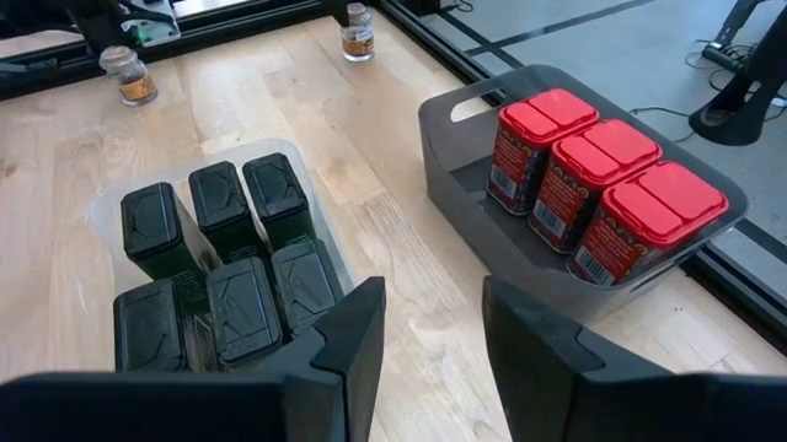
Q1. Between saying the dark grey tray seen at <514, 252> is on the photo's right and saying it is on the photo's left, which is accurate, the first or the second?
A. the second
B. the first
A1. B

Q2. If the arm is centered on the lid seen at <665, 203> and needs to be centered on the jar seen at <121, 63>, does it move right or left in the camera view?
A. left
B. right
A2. A

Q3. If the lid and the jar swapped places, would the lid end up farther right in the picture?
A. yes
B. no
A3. B

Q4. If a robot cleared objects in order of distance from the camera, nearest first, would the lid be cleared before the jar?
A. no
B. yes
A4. B

